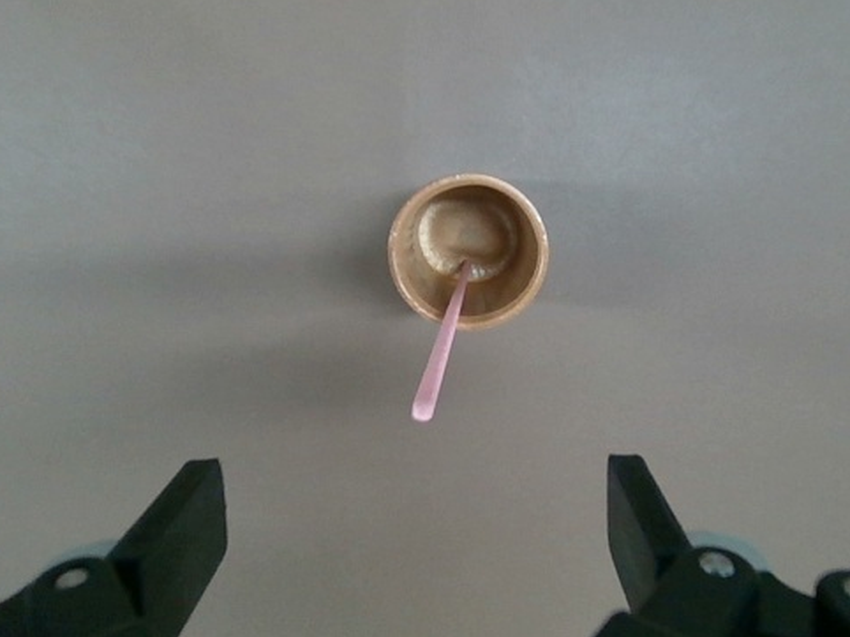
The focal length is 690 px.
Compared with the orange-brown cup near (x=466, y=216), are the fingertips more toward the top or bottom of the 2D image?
The fingertips are closer to the bottom edge than the orange-brown cup near (x=466, y=216).
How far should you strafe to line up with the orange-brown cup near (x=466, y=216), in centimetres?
Looks like 1.7cm to the right.
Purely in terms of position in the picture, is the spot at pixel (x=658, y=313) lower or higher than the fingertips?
In the picture, the spot at pixel (x=658, y=313) appears higher than the fingertips.
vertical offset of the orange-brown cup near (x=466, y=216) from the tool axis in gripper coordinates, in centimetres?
Move 3.1cm up.
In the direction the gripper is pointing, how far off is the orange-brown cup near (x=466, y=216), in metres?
0.294m from the fingertips.
